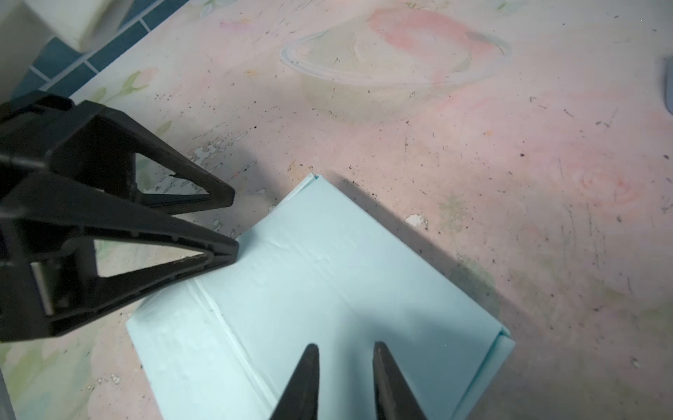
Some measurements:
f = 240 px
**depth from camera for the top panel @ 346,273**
~0.135 metres

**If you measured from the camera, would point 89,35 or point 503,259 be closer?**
point 89,35

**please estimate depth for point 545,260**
~0.167 metres

